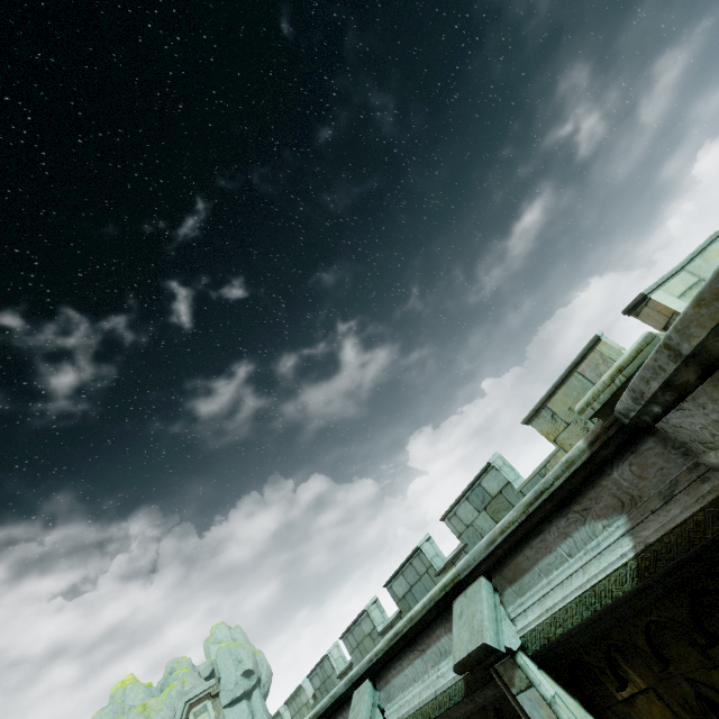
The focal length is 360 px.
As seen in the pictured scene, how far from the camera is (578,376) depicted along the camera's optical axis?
7035 millimetres

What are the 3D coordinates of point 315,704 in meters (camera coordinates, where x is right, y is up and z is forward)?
(-1.79, -13.91, 14.48)

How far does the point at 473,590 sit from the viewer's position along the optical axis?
4.62m

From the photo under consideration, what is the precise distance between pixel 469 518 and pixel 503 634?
495 centimetres

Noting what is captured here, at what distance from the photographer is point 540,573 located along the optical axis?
4164mm

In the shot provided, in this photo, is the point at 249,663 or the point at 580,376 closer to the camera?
the point at 580,376

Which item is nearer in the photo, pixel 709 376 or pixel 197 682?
pixel 709 376

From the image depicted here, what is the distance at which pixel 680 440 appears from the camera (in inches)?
123

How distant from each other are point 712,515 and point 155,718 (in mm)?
35797

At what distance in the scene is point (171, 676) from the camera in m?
32.2

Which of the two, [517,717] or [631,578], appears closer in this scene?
[631,578]

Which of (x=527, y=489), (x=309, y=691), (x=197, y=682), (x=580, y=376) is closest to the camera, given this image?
(x=580, y=376)

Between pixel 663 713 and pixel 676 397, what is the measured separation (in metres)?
3.46

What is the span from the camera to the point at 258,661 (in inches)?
1642

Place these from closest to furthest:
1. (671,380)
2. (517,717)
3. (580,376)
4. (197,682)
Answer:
(671,380) → (517,717) → (580,376) → (197,682)

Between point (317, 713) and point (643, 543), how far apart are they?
7.86m

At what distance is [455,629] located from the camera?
458 cm

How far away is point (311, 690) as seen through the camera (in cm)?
1510

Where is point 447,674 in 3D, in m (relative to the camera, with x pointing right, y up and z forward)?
(1.24, -4.44, 5.07)

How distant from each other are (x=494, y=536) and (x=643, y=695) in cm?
186

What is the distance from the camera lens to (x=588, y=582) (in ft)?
12.0

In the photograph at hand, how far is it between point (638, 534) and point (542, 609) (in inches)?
57.6

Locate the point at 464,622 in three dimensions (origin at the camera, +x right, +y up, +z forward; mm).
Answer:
(1305, -3272, 4465)
